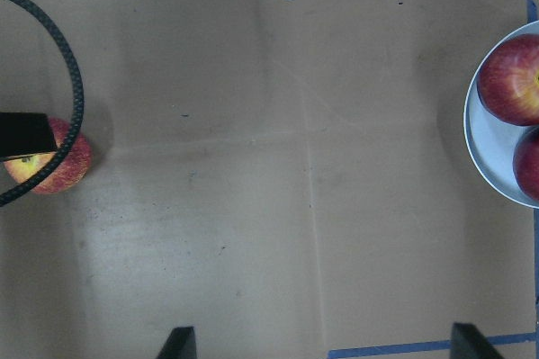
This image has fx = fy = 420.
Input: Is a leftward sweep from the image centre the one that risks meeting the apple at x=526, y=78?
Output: No.
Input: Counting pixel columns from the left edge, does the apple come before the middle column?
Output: No.
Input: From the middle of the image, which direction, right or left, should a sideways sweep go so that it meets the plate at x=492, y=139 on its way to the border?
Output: Right.
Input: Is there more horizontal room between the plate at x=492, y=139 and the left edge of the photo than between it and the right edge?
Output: Yes.
